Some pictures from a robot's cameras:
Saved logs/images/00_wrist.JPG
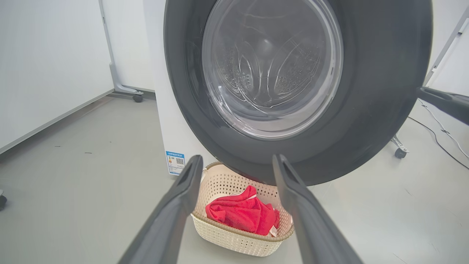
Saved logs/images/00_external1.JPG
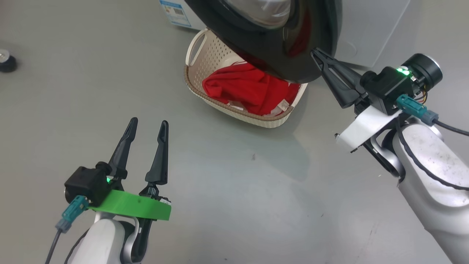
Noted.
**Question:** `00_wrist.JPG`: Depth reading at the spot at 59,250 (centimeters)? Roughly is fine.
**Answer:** 37 cm.

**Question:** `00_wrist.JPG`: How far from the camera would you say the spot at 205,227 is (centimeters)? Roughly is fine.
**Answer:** I'd estimate 43 cm.

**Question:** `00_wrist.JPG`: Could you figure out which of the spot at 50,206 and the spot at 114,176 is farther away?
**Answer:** The spot at 114,176 is further.

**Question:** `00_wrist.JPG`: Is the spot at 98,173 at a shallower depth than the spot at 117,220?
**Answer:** no

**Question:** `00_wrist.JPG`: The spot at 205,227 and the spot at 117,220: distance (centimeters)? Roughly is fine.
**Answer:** Straight line: 24 cm.

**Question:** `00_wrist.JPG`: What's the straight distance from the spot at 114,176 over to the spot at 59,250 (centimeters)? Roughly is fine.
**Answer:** approx 23 cm

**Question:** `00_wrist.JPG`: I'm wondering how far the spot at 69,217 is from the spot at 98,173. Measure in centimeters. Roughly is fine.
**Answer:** Close to 15 cm.

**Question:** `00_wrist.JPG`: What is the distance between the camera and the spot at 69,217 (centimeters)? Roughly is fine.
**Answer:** The spot at 69,217 sits about 43 cm away.

